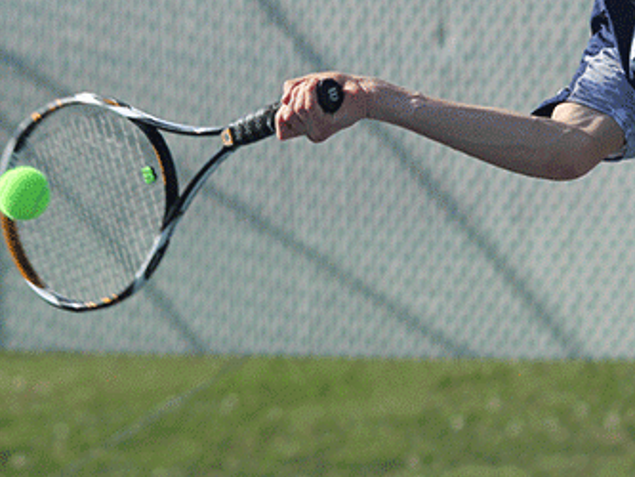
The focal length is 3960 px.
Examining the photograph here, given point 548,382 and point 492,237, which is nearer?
point 492,237

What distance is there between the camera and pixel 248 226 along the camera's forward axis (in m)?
12.6

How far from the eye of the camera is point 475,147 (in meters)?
6.92

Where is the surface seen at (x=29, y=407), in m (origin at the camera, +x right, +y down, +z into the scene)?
(-1.30, 0.76, 18.08)

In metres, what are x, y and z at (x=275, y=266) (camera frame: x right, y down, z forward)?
(-0.13, 0.09, 12.52)

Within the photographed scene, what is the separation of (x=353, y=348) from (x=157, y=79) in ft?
3.51

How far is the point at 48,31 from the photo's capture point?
42.0 ft

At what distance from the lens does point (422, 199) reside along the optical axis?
12295mm

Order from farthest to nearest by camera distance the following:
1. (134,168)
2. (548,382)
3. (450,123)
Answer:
(548,382) → (134,168) → (450,123)

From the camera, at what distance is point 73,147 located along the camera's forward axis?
28.5 ft

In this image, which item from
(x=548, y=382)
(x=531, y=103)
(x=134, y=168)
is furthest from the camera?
(x=548, y=382)

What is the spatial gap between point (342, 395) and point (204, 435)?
51.2 inches

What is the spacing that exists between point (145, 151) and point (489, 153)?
151cm

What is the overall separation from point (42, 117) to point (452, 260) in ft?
14.4

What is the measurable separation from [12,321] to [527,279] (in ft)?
6.14

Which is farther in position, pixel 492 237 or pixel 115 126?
pixel 492 237

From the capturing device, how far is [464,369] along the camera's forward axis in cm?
1810

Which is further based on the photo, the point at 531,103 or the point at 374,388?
the point at 374,388

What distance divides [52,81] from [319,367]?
20.3ft

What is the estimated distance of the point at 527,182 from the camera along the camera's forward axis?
39.8ft

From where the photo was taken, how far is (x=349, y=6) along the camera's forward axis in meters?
12.3

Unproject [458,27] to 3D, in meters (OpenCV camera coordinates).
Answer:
(0.43, -0.65, 12.15)

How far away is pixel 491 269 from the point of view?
40.0ft
